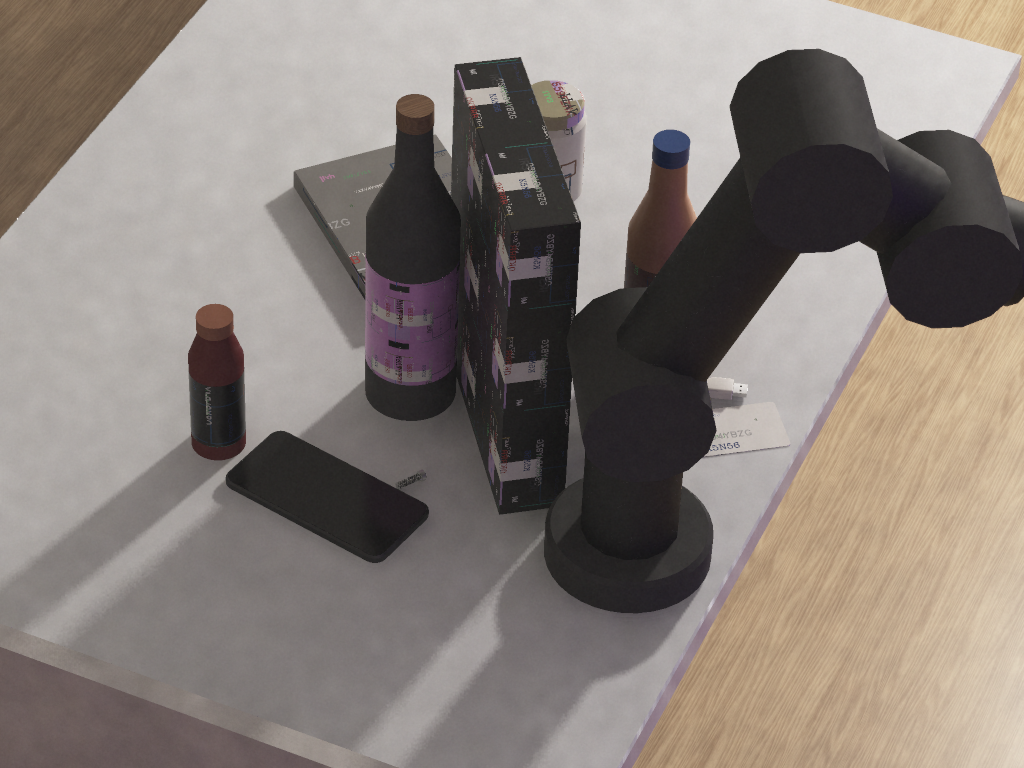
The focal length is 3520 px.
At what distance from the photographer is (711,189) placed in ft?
10.326

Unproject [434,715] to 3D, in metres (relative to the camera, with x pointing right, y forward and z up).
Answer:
(-0.059, 2.674, -0.252)

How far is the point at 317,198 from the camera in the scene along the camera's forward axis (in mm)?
3092

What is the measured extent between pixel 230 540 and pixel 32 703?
0.958ft

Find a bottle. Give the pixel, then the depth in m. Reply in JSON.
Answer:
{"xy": [412, 277], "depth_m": 2.806}

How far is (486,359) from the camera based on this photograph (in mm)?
2802

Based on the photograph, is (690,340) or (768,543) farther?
(768,543)

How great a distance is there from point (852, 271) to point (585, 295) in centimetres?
23.7

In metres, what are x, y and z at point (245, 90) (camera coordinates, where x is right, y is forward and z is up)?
(-0.245, 3.231, 0.269)

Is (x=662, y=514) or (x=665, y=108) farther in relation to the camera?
(x=665, y=108)

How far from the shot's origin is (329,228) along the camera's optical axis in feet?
10.054

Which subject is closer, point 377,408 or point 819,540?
point 377,408

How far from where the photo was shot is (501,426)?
2774mm

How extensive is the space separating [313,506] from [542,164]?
0.350m

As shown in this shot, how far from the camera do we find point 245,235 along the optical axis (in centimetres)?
308.0

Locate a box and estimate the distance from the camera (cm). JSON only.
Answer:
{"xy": [513, 282], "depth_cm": 266.7}

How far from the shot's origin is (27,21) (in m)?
4.593

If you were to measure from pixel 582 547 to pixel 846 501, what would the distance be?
1263 mm

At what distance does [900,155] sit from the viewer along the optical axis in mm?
2546
